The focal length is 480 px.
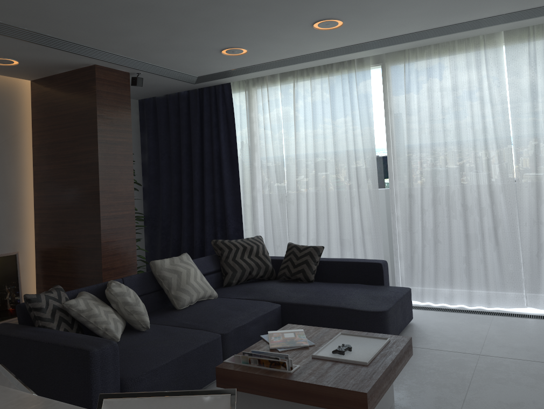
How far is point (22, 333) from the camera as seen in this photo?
107 inches

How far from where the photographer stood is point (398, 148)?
15.9ft

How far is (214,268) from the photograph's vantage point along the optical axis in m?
4.66

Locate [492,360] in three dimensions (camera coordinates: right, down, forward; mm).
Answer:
(1477, 1041, 3300)

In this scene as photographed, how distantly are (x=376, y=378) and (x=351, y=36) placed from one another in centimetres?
300

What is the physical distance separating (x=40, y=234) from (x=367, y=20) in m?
3.98

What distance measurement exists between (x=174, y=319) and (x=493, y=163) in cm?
316

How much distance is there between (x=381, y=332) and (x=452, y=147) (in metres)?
2.06

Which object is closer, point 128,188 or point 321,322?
point 321,322

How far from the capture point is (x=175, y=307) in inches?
150

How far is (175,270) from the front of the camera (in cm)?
394

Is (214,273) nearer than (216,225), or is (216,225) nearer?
(214,273)

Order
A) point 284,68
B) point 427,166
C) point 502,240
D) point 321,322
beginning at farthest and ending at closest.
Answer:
1. point 284,68
2. point 427,166
3. point 502,240
4. point 321,322

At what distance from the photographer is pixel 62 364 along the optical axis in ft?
8.13

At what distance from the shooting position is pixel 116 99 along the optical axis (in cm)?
487

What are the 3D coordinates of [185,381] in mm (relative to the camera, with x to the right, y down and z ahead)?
(-504, 1027, 2879)

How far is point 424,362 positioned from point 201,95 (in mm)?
4179

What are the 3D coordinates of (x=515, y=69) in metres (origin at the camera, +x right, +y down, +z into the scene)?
(2.23, -1.23, 4.27)

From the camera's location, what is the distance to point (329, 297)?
3965 mm

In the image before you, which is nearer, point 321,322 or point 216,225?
point 321,322

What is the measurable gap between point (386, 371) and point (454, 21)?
9.73ft

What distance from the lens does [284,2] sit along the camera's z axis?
3.29 metres

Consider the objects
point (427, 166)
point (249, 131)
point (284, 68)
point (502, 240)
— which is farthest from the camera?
point (249, 131)
